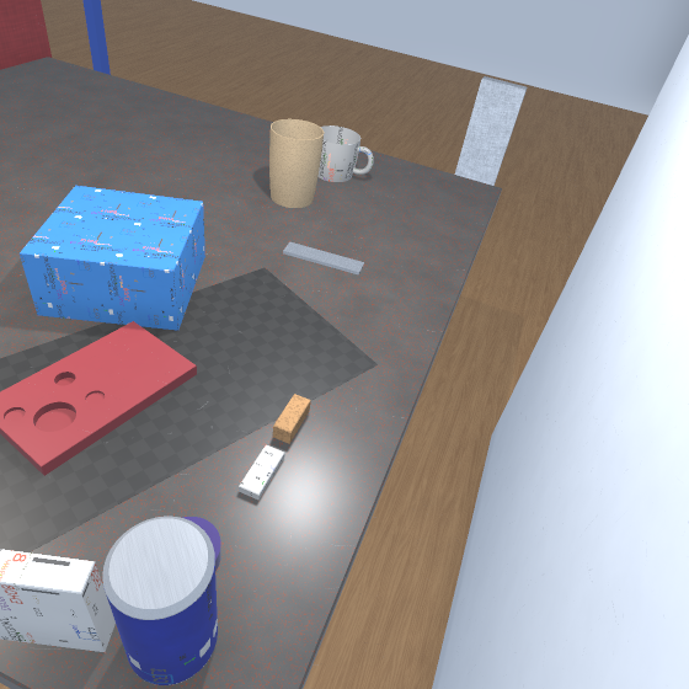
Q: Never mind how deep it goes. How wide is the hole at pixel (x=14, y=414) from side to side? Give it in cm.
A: About 1.9 centimetres.
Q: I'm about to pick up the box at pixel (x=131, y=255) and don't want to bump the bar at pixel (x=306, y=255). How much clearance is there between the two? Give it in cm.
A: About 11.4 centimetres.
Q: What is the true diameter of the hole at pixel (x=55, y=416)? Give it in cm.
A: About 3.8 centimetres.
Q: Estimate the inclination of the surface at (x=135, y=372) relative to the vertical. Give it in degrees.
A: About 90°.
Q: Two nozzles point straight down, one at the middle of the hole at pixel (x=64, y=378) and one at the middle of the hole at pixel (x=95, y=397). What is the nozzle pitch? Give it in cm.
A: About 4.3 centimetres.
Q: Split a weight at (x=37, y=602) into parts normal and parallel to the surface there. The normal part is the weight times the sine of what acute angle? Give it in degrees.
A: About 0°.
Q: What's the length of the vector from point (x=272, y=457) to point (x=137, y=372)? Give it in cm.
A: About 18.0 centimetres.
